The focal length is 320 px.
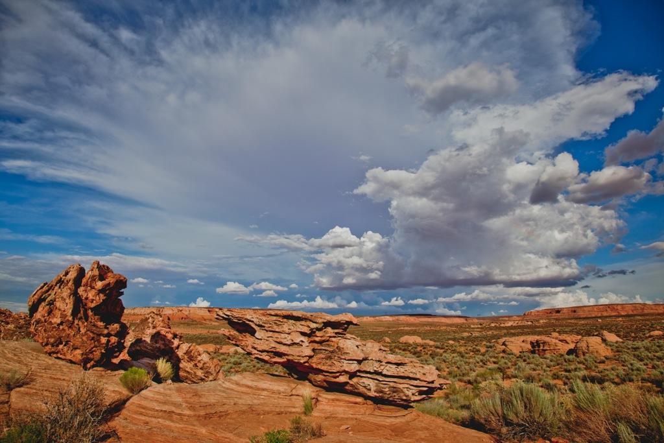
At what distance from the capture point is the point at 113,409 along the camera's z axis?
31.6 feet

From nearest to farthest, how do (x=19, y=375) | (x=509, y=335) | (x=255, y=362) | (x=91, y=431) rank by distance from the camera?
(x=91, y=431), (x=19, y=375), (x=255, y=362), (x=509, y=335)

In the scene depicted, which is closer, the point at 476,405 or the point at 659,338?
the point at 476,405

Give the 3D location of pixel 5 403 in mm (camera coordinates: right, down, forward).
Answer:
(-8767, 4876, 8570)

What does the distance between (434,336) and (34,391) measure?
184 ft

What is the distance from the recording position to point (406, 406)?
12.1m

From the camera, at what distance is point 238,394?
1140cm

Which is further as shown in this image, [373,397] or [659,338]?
[659,338]

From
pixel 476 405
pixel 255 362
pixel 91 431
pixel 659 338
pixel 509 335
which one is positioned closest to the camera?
pixel 91 431

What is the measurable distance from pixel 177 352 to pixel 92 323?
3697 mm

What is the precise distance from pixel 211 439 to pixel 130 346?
8.20 metres

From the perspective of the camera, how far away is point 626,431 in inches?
329

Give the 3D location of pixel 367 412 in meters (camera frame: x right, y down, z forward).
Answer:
(1.29, 6.81, 11.41)

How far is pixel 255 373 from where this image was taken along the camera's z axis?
523 inches

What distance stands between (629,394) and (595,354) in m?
22.6

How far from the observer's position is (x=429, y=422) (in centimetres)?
1093

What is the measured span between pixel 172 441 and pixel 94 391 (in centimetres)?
278

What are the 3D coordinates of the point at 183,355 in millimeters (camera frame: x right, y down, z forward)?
(-6739, 6079, 14453)

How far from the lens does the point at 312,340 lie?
13.2 m

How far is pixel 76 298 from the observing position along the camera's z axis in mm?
12344

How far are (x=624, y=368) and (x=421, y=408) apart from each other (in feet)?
62.6

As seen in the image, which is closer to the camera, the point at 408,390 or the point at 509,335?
the point at 408,390

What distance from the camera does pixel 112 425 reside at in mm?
8945
